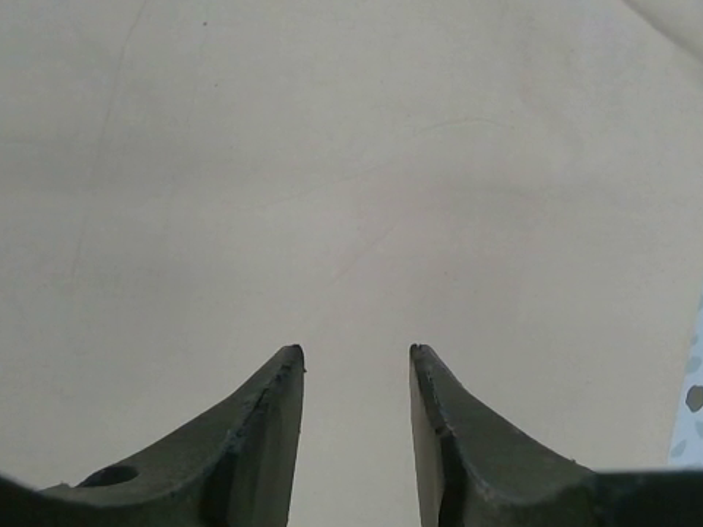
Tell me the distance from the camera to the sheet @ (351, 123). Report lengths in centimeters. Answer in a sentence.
It's about 29.7 cm away.
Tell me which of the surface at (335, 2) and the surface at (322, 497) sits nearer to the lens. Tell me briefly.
The surface at (335, 2), I think.
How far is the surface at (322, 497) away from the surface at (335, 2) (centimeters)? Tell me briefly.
Around 27.7 cm, point to point.
